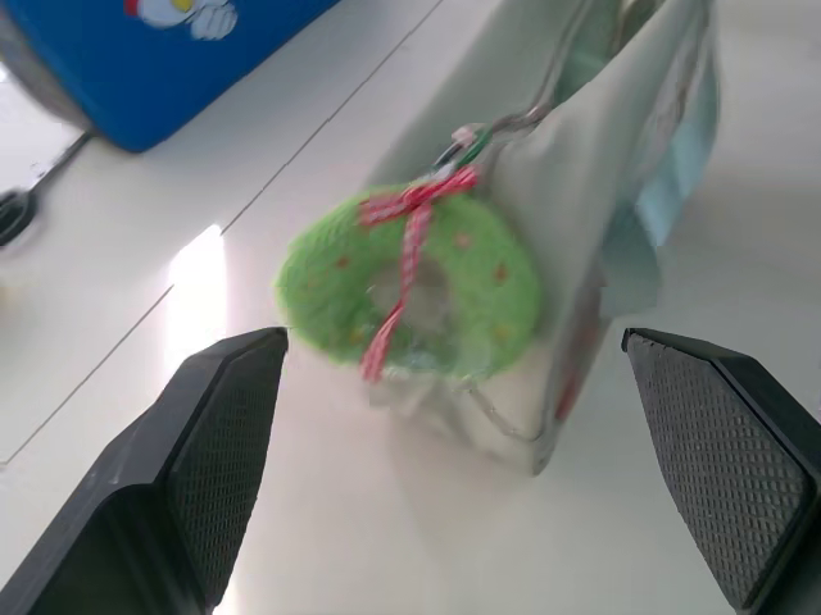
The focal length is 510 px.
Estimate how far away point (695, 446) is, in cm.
7.9
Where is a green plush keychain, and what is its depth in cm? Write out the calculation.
Location: (429, 221)
Opposite edges: (310, 342), (516, 239)
Size in the image = sqrt((516 - 310)^2 + (342 - 239)^2) = 230 px
Real size ≈ 6.8 cm
Depth = focal length * real size / size in the image = 510 * 6.8 / 230 = 15.1 cm
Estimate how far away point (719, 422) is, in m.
0.073
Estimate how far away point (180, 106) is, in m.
0.431
